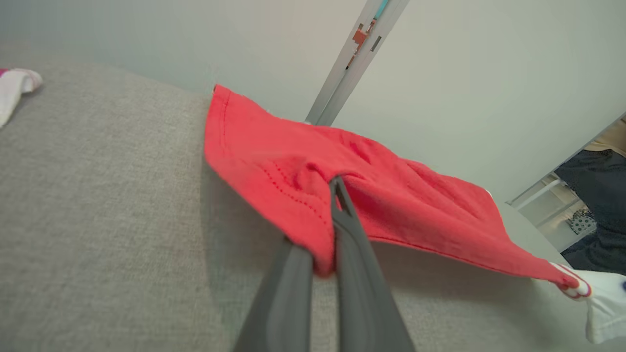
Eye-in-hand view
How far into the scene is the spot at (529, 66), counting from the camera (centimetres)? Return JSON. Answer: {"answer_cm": 62.3}
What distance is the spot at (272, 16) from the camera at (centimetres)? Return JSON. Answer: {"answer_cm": 47.9}
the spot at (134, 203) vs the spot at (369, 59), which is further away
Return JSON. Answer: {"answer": "spot at (369, 59)"}
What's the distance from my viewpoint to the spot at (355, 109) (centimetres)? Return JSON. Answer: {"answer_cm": 64.5}
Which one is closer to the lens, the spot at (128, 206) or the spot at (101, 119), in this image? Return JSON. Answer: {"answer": "spot at (128, 206)"}
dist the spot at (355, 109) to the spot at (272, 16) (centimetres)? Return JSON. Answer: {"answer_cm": 29.8}
